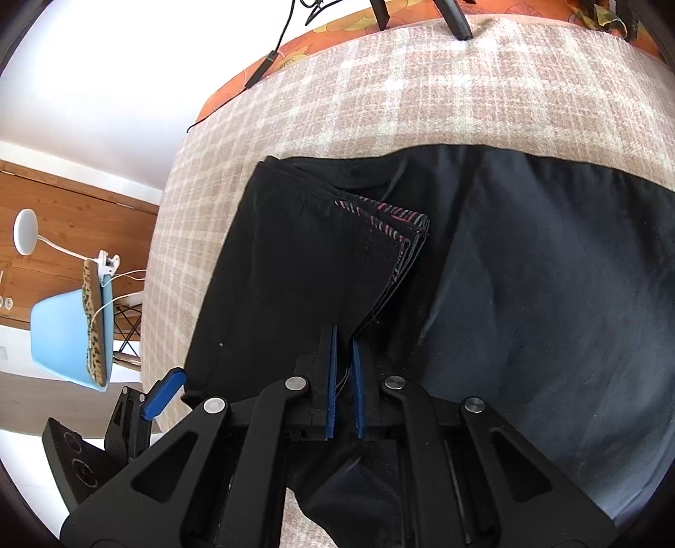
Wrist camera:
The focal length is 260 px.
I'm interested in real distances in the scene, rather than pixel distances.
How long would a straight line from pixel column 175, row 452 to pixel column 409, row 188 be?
Best guess: 13.3 cm.
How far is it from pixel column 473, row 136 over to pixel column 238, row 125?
25.4 cm
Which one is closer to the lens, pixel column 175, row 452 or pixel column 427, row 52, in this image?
Pixel column 175, row 452 is closer.
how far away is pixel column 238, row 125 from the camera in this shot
Close to 25.5 cm.
